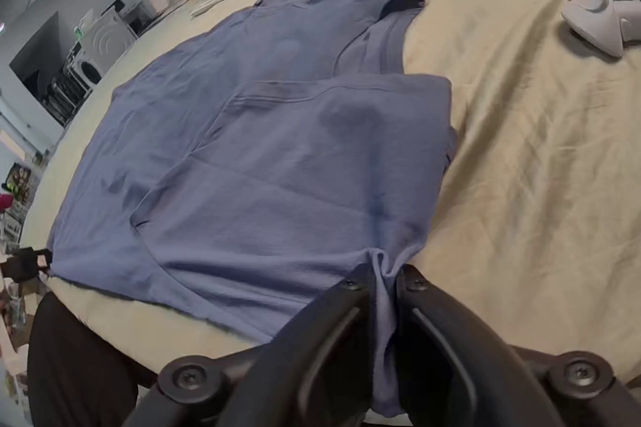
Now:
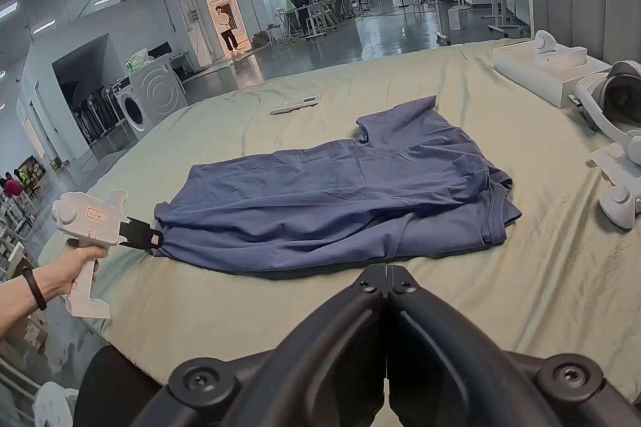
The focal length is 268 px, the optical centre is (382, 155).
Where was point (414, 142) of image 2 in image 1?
out of view
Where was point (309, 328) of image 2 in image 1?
on the gripper
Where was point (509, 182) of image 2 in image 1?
[421, 0]
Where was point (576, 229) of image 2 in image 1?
[526, 45]
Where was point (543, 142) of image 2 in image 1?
out of view
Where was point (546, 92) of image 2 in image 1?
out of view
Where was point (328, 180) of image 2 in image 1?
[214, 50]
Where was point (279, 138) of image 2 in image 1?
[190, 34]
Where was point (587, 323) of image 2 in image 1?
[558, 194]
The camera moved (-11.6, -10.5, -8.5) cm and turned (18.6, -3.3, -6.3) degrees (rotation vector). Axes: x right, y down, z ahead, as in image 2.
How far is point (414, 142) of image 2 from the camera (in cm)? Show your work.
Match in image 1: out of view, so can't triangulate
Depth ≈ 48.7 cm
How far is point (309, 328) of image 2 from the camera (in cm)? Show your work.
Match in image 1: it moves with the camera, so can't triangulate
Depth ≈ 6.5 cm
